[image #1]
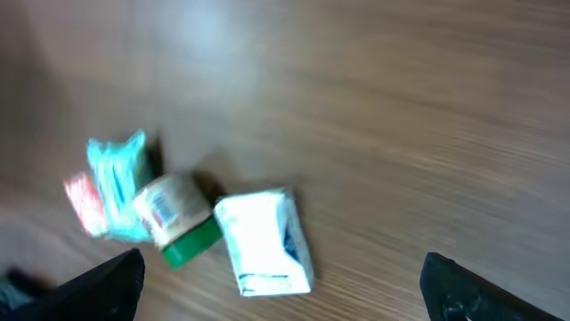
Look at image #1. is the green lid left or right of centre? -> left
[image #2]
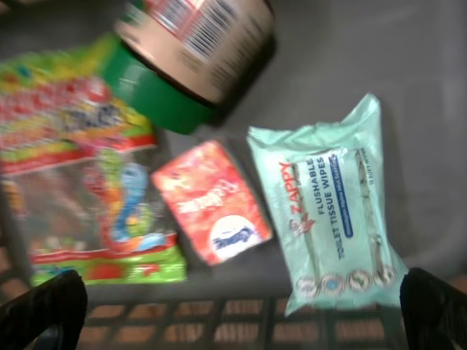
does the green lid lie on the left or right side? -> left
